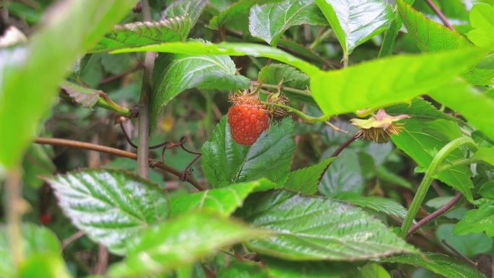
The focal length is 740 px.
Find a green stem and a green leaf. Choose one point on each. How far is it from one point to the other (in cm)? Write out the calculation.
Green stem: at (430, 178), depth ≈ 26.3 cm
Green leaf: at (317, 228), depth ≈ 24.0 cm
Difference across the image ≈ 4.5 cm
Depth difference = 26.3 - 24.0 = 2.3 cm
Straight-line distance = √(difference across the image² + depth difference²) = √(4.5² + 2.3²) = 5.1 cm
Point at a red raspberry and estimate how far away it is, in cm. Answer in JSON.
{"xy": [247, 120], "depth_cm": 28.5}
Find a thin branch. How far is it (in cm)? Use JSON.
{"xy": [117, 153], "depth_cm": 29.6}
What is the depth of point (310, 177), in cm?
29.3
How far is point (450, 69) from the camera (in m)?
0.203
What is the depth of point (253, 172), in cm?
29.5
